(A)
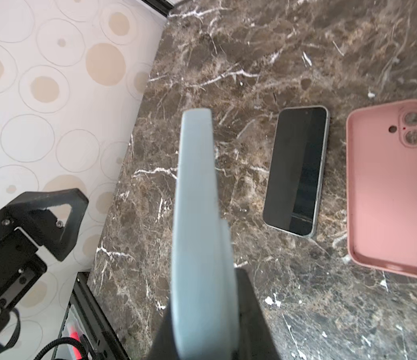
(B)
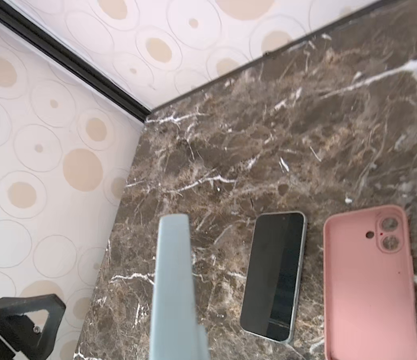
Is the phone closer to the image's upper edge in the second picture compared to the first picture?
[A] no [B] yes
[A]
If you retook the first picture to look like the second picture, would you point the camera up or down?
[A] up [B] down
[A]
